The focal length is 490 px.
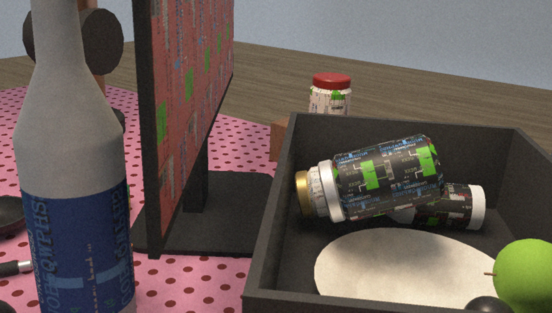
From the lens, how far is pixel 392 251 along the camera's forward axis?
55.3 centimetres

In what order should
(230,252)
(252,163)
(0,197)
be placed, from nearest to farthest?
(230,252), (0,197), (252,163)

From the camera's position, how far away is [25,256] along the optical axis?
21.11 inches

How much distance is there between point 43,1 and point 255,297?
23.1cm

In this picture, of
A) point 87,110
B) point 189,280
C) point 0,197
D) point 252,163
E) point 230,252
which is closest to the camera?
point 87,110

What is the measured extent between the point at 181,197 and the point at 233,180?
301 mm

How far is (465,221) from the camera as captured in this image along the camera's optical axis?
0.602 metres

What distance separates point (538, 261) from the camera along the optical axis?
40.7 centimetres

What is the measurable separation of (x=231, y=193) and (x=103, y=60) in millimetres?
344

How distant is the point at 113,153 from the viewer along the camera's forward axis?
0.358 metres

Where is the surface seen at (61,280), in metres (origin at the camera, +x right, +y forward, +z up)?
(-0.161, 0.369, -0.092)

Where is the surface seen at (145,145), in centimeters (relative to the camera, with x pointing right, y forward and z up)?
(-8.2, 31.0, 0.7)

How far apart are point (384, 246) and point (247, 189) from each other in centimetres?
21.8

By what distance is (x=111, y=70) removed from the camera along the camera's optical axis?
2.787 ft

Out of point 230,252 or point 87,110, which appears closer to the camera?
point 87,110

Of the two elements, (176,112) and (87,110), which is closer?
(87,110)

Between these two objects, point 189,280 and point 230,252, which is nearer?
point 189,280

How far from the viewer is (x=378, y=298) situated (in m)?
0.484

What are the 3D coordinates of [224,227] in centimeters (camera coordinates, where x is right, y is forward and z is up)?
(-6.1, 59.1, -8.5)

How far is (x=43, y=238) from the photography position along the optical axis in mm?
358

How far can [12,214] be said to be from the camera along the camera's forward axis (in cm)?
60.6

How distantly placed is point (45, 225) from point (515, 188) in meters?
0.540

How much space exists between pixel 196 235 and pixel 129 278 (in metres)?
0.168
